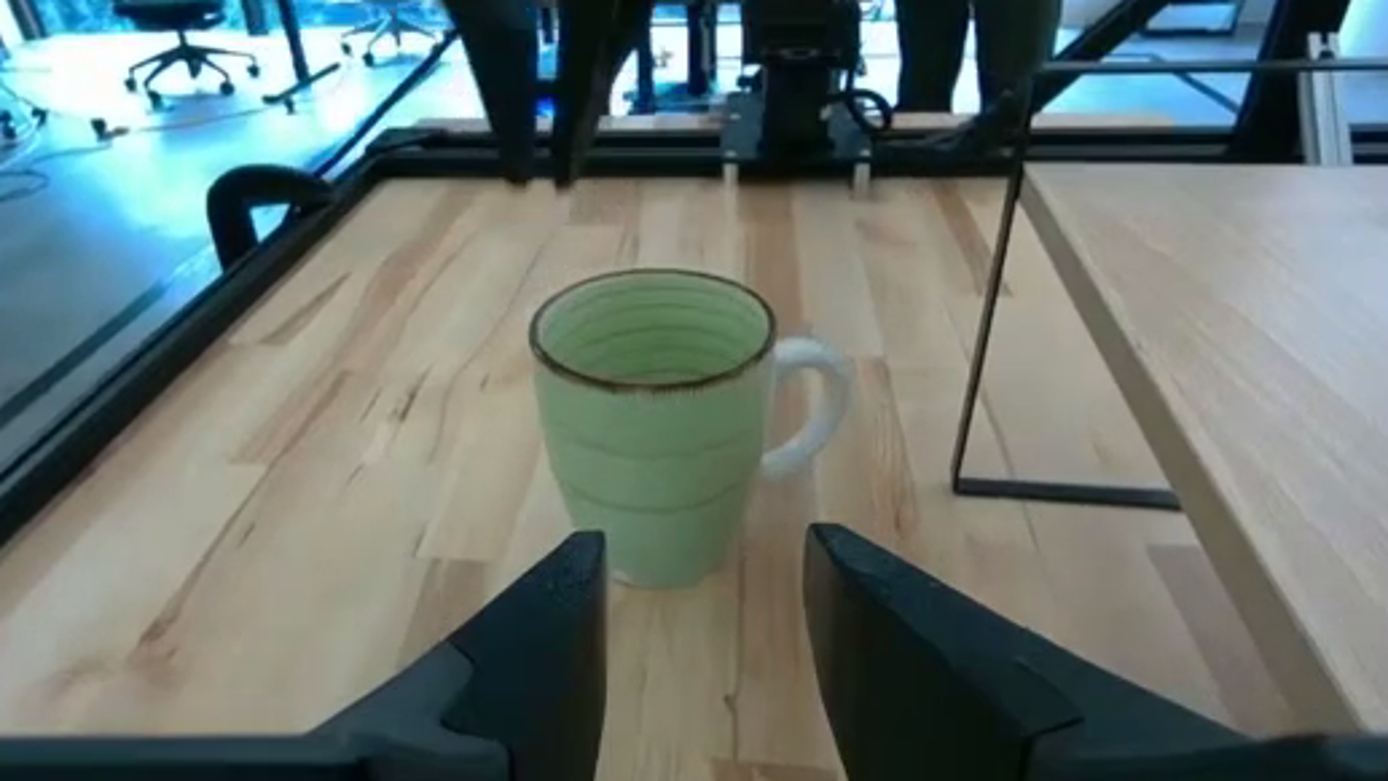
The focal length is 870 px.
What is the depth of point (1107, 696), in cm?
6.3
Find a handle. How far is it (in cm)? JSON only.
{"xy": [801, 355], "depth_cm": 34.6}
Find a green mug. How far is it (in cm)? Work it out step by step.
Location: (661, 355)
Edges: (566, 506), (755, 294)
Size in the image = √((755 - 566)² + (506 - 294)²) = 284 px
Actual size ≈ 10.5 cm
Depth = focal length × actual size / size in the image = 870 × 10.5 / 284 = 32.2 cm
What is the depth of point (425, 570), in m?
0.363
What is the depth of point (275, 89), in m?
4.343
